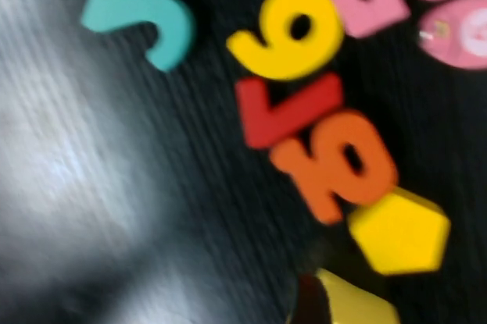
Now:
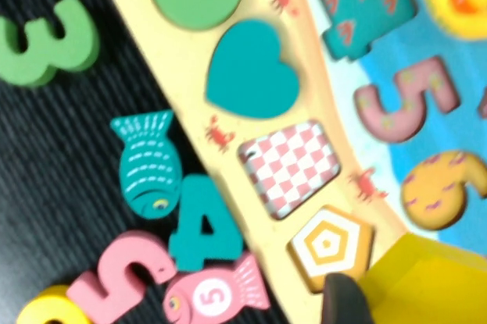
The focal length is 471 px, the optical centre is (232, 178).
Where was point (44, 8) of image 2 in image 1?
out of view
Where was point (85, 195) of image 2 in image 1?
out of view
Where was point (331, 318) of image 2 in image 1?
on the gripper
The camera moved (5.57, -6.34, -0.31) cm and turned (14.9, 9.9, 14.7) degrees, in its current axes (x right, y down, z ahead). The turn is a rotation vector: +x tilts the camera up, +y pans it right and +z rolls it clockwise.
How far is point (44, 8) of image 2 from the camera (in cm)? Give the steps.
Same point in image 1: out of view, so can't triangulate
Depth ≈ 18.7 cm
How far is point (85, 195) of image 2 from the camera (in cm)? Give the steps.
Same point in image 1: out of view, so can't triangulate
Depth ≈ 20.0 cm
